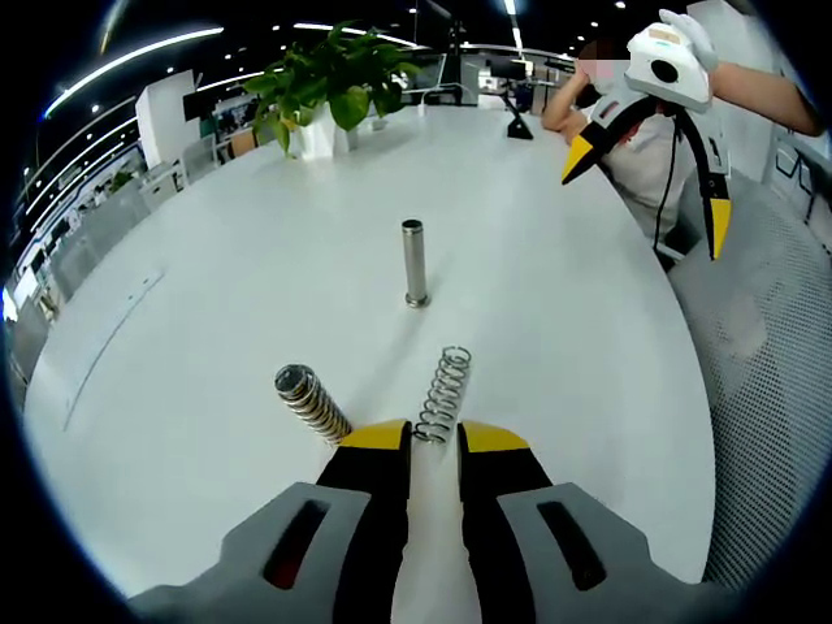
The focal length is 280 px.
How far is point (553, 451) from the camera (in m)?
0.110
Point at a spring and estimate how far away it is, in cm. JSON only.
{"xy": [440, 408], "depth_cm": 13.1}
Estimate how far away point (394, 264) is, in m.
0.215
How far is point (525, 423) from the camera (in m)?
0.122
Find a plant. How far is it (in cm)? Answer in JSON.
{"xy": [347, 74], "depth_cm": 35.1}
